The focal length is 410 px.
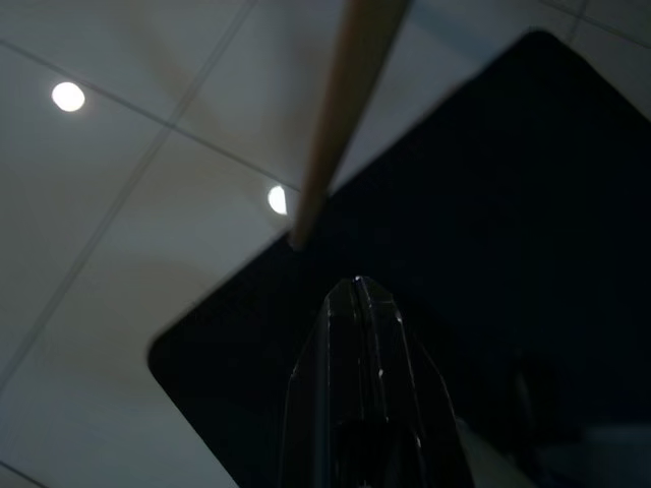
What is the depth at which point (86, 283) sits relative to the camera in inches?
25.71

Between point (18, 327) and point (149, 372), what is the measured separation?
22.8 centimetres

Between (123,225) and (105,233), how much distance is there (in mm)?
33

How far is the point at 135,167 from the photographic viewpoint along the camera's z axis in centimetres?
69.8

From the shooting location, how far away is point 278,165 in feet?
2.32

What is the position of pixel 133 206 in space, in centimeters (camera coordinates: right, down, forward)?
(-33.2, -6.3, 68.3)

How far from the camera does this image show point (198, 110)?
72.6 cm

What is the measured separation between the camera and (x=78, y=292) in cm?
64.9

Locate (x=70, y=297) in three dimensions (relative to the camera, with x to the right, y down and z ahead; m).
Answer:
(-0.420, 0.089, 0.647)

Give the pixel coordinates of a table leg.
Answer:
(337, 122)

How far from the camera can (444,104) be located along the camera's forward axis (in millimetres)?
766

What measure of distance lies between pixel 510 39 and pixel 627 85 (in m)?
0.26

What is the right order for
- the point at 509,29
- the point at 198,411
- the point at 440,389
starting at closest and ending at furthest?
the point at 440,389 < the point at 198,411 < the point at 509,29

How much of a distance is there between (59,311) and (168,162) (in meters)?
0.30

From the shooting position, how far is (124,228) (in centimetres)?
67.5

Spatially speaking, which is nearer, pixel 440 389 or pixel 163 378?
pixel 440 389

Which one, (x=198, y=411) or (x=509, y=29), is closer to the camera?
(x=198, y=411)

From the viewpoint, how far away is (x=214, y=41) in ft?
2.50
